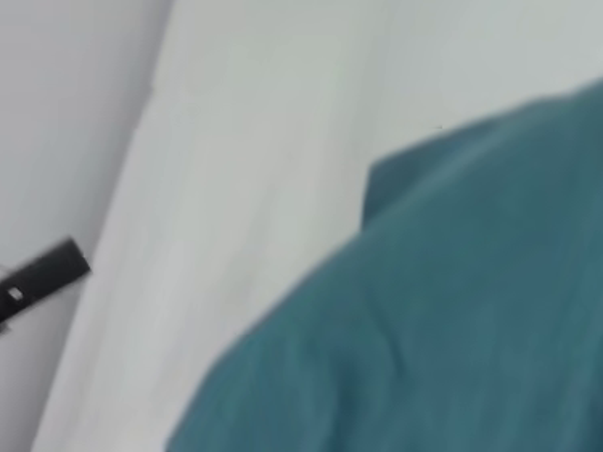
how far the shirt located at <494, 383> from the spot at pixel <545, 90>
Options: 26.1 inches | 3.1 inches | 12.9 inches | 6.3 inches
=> 6.3 inches
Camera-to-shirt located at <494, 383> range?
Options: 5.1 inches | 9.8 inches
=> 9.8 inches
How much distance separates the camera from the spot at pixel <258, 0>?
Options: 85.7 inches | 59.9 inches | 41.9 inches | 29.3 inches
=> 29.3 inches
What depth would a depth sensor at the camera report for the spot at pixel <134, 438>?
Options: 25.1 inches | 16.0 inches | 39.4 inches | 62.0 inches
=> 25.1 inches
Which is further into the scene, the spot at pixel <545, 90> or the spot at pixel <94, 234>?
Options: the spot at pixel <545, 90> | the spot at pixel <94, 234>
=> the spot at pixel <94, 234>
